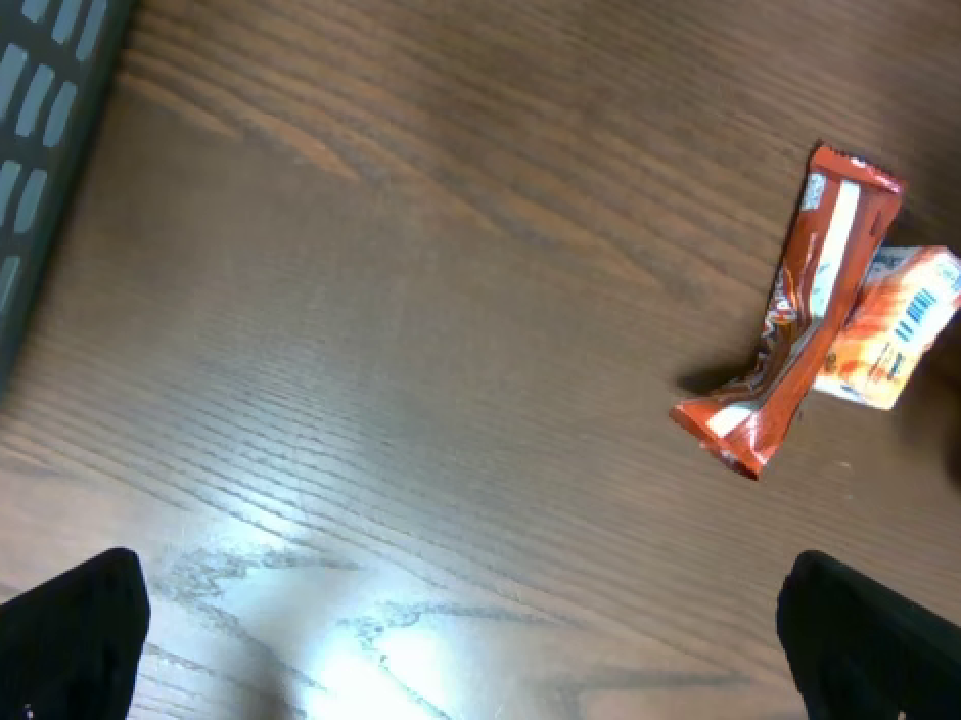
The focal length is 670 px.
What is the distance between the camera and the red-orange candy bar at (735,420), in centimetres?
31.3

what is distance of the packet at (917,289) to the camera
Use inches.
11.6

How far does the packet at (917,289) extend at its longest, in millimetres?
77

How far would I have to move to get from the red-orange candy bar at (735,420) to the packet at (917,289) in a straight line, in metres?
0.098

